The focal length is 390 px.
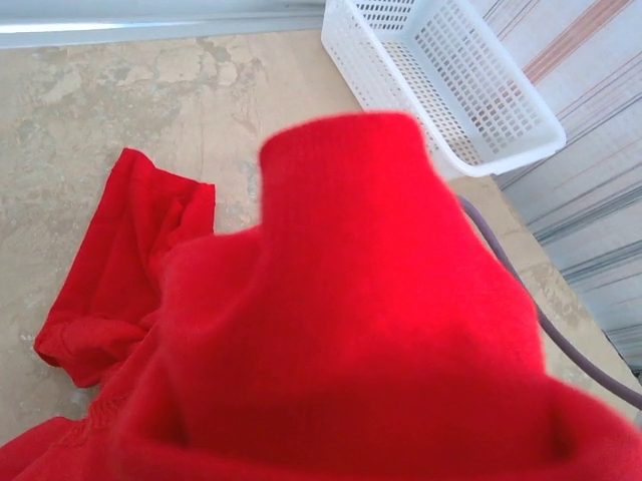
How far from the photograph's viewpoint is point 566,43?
543 mm

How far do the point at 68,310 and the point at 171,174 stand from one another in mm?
150

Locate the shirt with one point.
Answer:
[351,302]

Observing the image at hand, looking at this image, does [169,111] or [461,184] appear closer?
[169,111]

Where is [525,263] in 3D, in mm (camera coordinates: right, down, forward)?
(301, 36, 562)

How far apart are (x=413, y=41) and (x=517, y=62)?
0.570 ft

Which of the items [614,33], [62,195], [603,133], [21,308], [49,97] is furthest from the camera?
[603,133]

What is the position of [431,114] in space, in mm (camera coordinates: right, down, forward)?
(181, -194, 613)

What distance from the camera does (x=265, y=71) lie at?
50.8cm

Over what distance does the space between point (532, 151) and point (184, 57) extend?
443 mm

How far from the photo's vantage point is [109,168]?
0.367 m

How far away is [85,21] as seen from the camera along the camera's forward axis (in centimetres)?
42.7

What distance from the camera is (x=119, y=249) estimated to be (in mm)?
320

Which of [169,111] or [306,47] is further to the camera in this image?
[306,47]

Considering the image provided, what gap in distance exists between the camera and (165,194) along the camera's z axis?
1.182ft

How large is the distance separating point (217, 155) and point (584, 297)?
24.44 inches

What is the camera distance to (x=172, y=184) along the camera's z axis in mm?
369

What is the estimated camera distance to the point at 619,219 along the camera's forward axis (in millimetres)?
566
